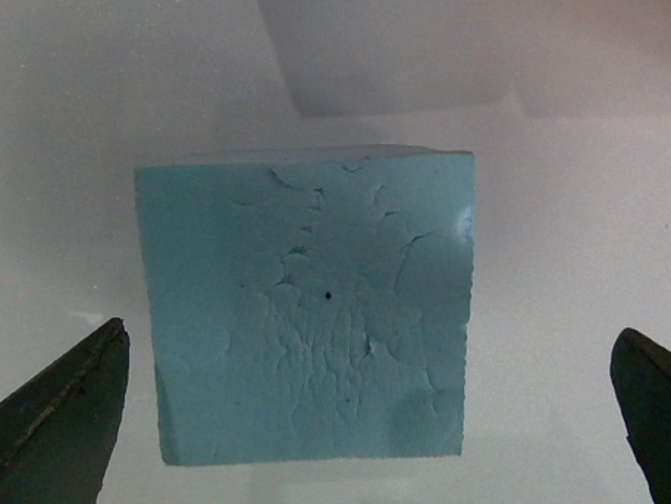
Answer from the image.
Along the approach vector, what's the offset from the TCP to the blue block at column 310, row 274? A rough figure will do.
0.01 metres

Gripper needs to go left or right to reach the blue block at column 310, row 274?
left

